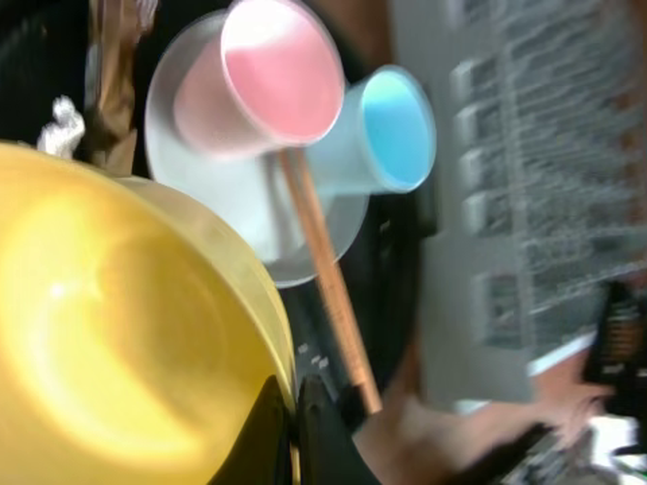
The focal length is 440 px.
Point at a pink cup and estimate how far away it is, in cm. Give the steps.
Pixel: (263, 85)
Endpoints: (205, 48), (327, 130)
Span in pixels = √((327 - 205)² + (130 - 48)²) = 147 px
Real span ≈ 7.3 cm
Depth = focal length × real span / span in pixels = 440 × 7.3 / 147 = 21.9 cm
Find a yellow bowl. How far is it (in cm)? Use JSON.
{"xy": [80, 341], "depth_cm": 13.4}
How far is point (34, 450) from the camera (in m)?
0.13
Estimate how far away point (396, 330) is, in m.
0.38
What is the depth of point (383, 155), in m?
0.30
